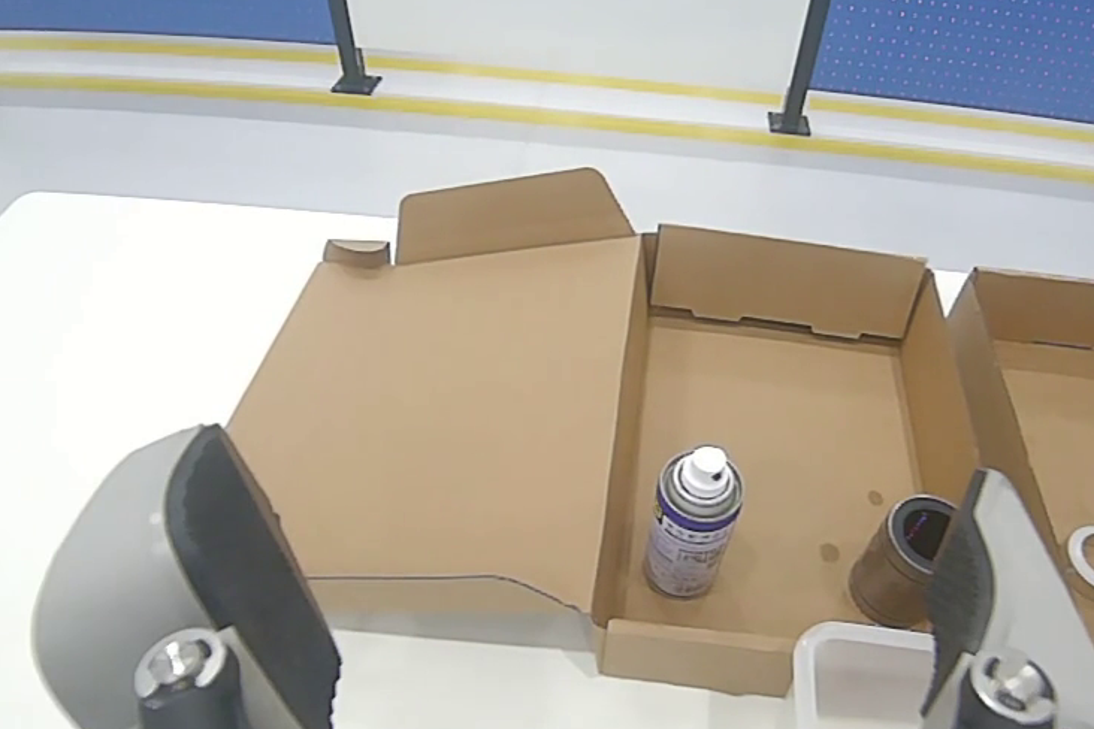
Measured side to side, is the spray can at pixel 694,526 larger than 2 cm?
(A) Yes
(B) No
Answer: (A)
Please report the distance between the lens and the dark cylinder at pixel 898,581.
(A) 27.1 cm
(B) 39.0 cm
Answer: (B)
